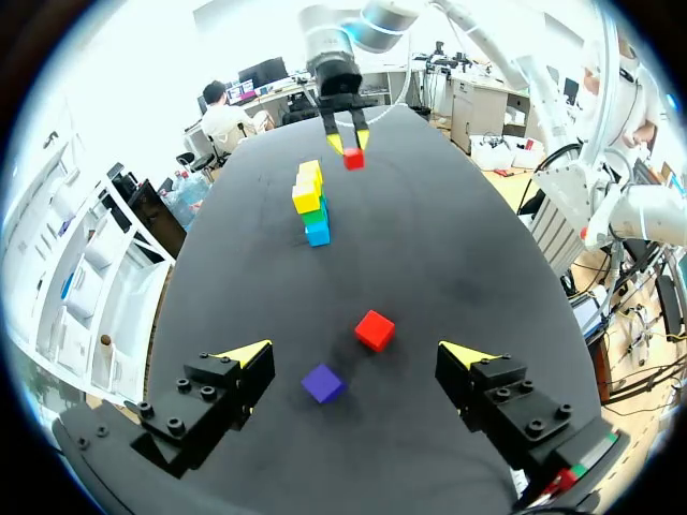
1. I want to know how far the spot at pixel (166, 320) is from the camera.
29.5 centimetres
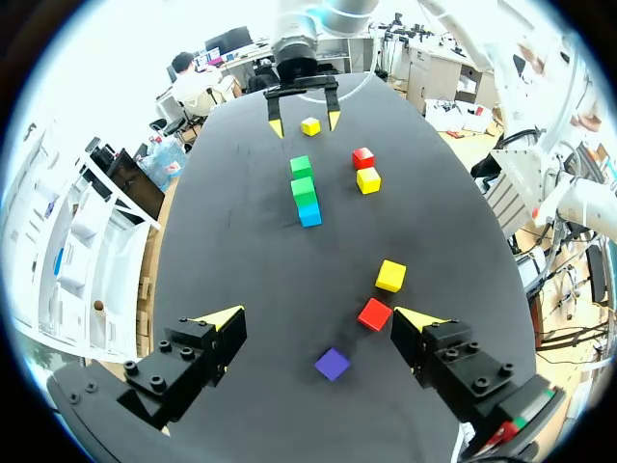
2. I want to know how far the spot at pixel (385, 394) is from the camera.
19.1 centimetres
